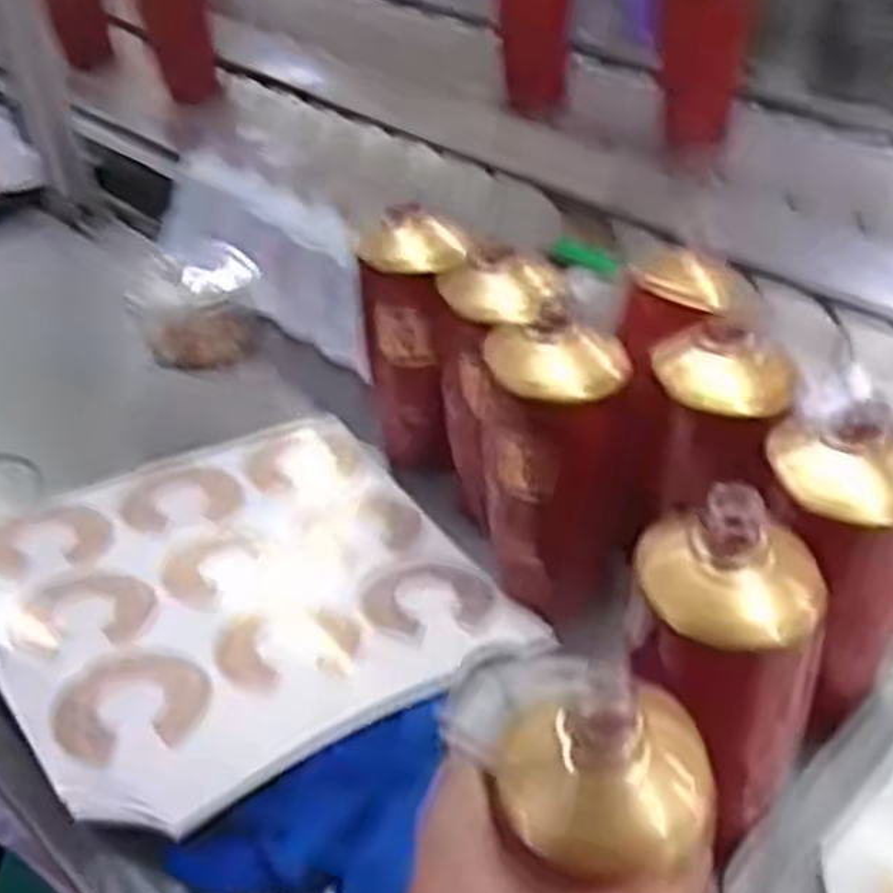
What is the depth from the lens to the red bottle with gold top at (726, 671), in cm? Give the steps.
Opposite edges: (648, 526), (770, 806)
Actual size parallel to the image plane: about 14.2 cm
Size in the image = sqrt((770 - 648)^2 + (806 - 526)^2) = 305 px
Focal length: about 1130 px
Depth = focal length * actual size / size in the image = 1130 * 14.2 / 305 = 52.6 cm
